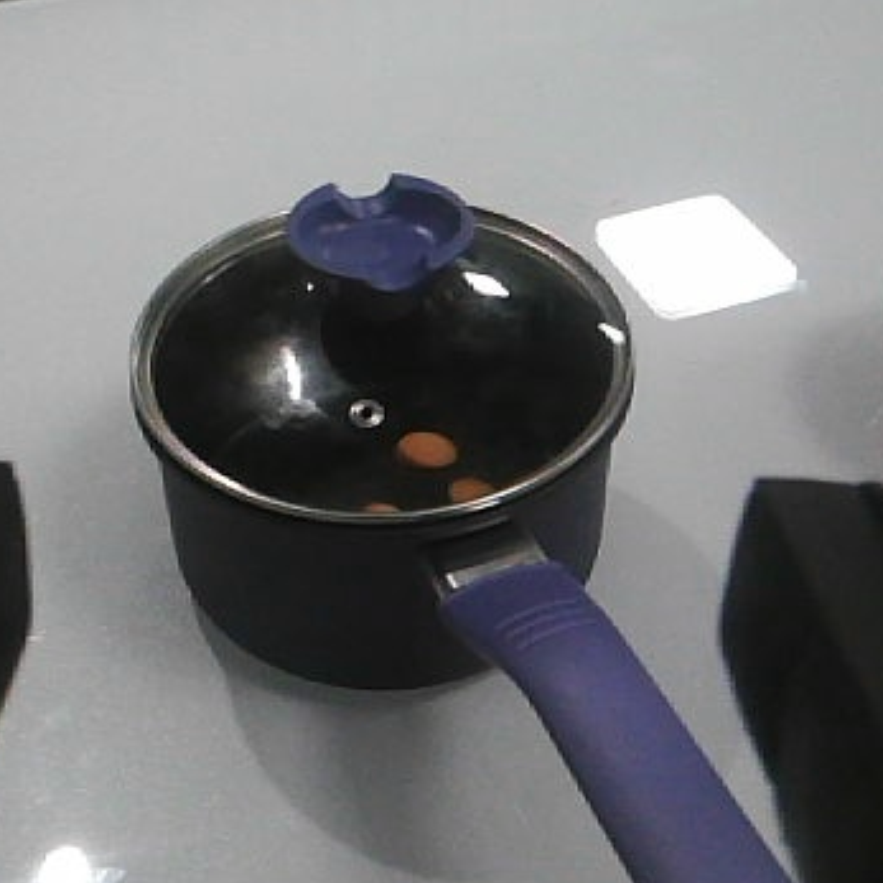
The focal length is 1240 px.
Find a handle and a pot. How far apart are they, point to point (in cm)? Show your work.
Handle: at (703, 866), depth: about 26.4 cm
Pot: at (385, 377), depth: about 39.6 cm
Offset across the image: about 11.1 cm
Depth offset = 39.6 - 26.4 = 13.2 cm
Total distance = sqrt(offset across the image^2 + depth offset^2) = sqrt(11.1^2 + 13.2^2) = 17.2 cm
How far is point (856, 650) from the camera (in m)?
0.087
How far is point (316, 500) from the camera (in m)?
0.370
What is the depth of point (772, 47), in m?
0.795
